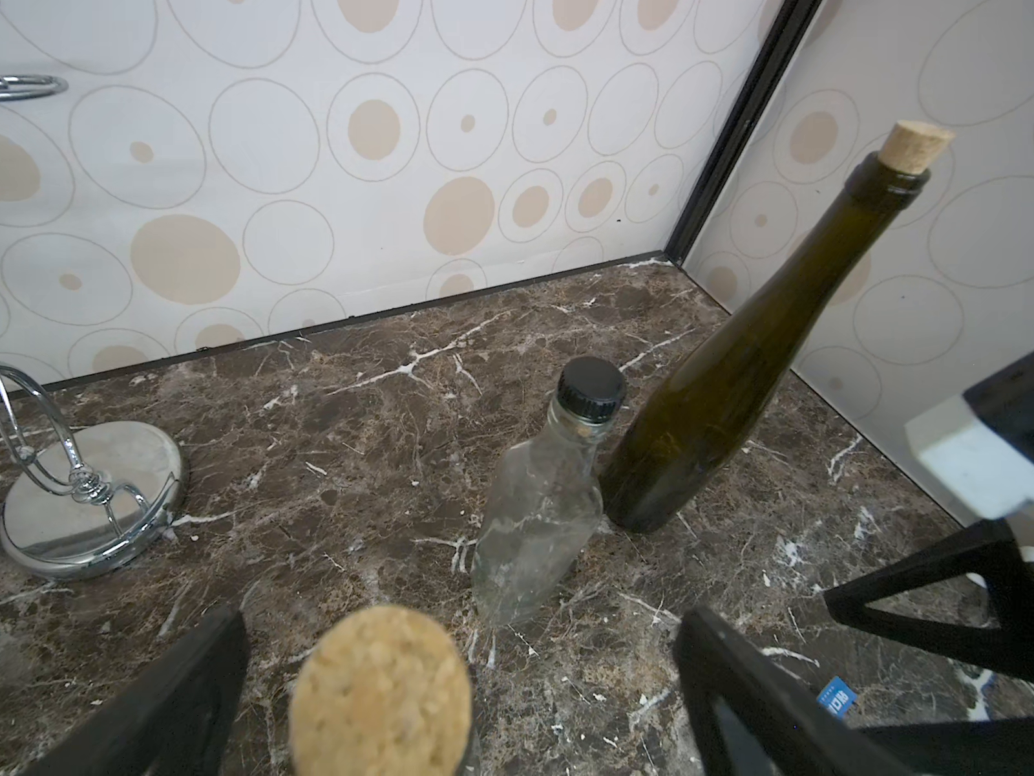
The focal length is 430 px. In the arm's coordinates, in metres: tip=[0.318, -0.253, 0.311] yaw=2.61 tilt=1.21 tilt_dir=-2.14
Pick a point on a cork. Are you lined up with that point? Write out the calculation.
Cork: at (381, 693)
Where the gripper would land if lowered straight down: (416, 755)
Offset right in the image ≈ -0.014 m
Offset up in the image ≈ -0.016 m, ignoring height (the point only appears above the landing spot because of the viewpoint)
Image right, in the arm's axes = (cos(yaw), sin(yaw)) = (cos(2.61), sin(2.61)) = (-0.862, 0.507)
Image up, in the arm's axes = (-sin(yaw), cos(yaw)) = (-0.507, -0.862)
Move = offset right × image right + offset up × image up = -0.014 × (-0.862, 0.507) + (-0.016) × (-0.507, -0.862) = (0.020, 0.007) m
Goal = tip + move = (0.318, -0.253) + (0.020, 0.007) = (0.338, -0.246) m
Length of the move = √(0.020² + 0.007²) = 0.021 m
Lined up (within 0.02 m)? 0.021 ≥ 0.02, so no
